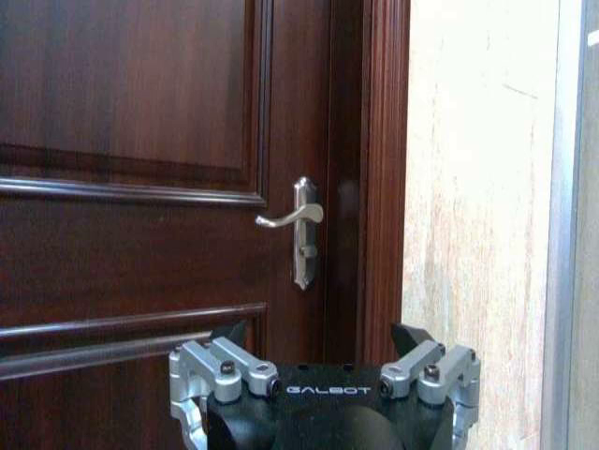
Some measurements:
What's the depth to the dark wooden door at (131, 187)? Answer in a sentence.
The camera sees the dark wooden door at (131, 187) at a depth of 0.421 meters.
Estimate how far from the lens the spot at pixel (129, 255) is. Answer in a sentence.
The distance between the camera and the spot at pixel (129, 255) comes out to 0.420 meters.
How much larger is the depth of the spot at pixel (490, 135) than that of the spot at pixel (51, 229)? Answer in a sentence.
Depth-wise, the spot at pixel (490, 135) exceeds the spot at pixel (51, 229) by 0.236 meters.
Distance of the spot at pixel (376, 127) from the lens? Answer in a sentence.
As far as I can tell, the spot at pixel (376, 127) is 0.473 meters from the camera.
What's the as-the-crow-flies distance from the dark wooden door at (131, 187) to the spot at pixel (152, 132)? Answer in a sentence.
The direct distance between the dark wooden door at (131, 187) and the spot at pixel (152, 132) works out to 0.066 meters.
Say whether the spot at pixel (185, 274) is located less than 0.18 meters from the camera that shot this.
No
